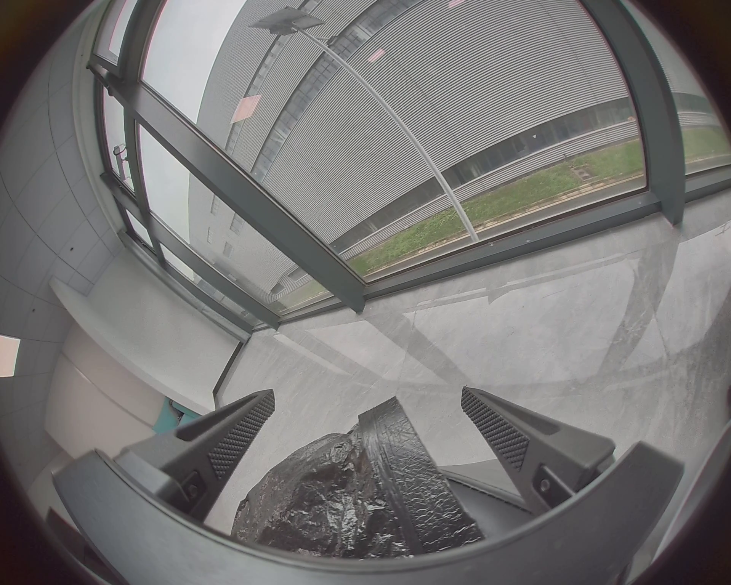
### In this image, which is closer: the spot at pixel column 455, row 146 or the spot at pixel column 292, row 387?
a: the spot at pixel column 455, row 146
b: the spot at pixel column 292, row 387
a: the spot at pixel column 455, row 146

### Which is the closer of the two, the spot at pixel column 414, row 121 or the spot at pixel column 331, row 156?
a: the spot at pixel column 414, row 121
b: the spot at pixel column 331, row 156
a: the spot at pixel column 414, row 121

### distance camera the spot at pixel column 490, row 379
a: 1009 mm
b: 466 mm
b: 466 mm

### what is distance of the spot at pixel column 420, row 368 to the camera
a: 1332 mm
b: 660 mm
b: 660 mm

